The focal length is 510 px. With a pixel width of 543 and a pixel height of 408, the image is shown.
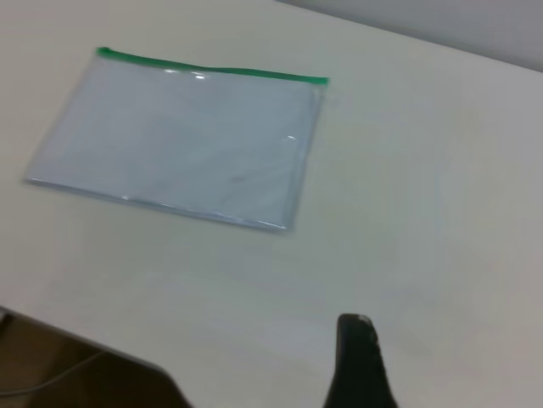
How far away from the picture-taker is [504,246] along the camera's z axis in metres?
0.563

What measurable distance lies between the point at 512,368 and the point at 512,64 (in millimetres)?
442

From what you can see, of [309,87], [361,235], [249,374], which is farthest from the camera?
[309,87]

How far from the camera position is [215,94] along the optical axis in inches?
26.06

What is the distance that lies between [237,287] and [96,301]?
139 millimetres

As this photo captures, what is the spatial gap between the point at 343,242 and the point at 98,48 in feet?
1.372

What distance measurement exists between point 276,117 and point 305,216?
0.478 ft

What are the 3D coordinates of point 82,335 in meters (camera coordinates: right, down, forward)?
(-0.175, 0.121, 0.495)

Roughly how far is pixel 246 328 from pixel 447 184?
0.289 metres

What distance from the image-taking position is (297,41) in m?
0.716

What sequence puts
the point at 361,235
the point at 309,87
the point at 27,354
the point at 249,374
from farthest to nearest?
the point at 27,354 → the point at 309,87 → the point at 361,235 → the point at 249,374

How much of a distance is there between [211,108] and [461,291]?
1.185ft

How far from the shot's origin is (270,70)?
686 mm

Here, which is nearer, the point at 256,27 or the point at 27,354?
the point at 256,27

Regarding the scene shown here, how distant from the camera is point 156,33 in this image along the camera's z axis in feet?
2.342

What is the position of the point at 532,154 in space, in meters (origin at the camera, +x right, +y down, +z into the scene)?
(0.321, -0.065, 0.630)

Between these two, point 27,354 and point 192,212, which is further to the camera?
point 27,354

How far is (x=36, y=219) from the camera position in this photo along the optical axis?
0.561 m

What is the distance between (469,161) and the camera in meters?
0.620

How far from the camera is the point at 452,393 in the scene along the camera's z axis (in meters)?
0.479

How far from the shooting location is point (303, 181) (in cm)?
59.7

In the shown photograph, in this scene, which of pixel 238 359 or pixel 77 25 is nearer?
pixel 238 359

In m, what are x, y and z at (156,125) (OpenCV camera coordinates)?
(-0.135, -0.101, 0.633)
